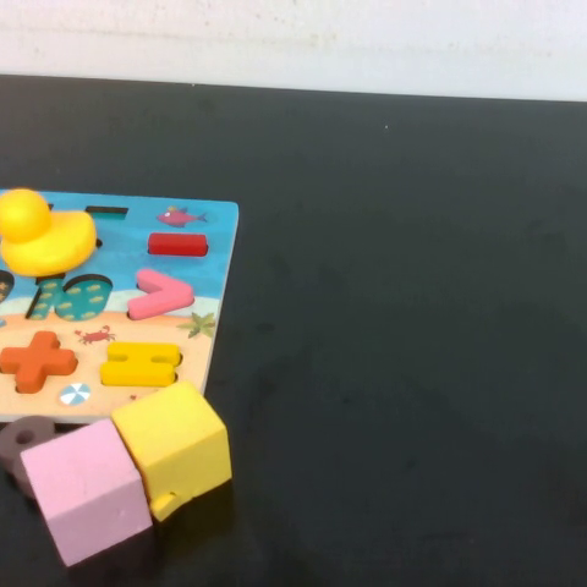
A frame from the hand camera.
1. Before the grasp: does the yellow cube near 174,446 fit within a 1 centimetre grip aperture? (yes/no)
no
2. dist the yellow cube near 174,446 to the lilac cube near 84,488?
3.3 centimetres
3. Could you estimate how far the yellow cube near 174,446 is from the camera?
27.9 centimetres
